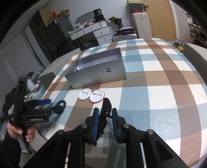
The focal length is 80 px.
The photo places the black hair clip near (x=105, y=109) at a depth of 12.4 centimeters.
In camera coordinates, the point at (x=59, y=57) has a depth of 201.6 centimeters.
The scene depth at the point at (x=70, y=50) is 175.6 centimeters.
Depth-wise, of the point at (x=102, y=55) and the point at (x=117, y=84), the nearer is the point at (x=117, y=84).
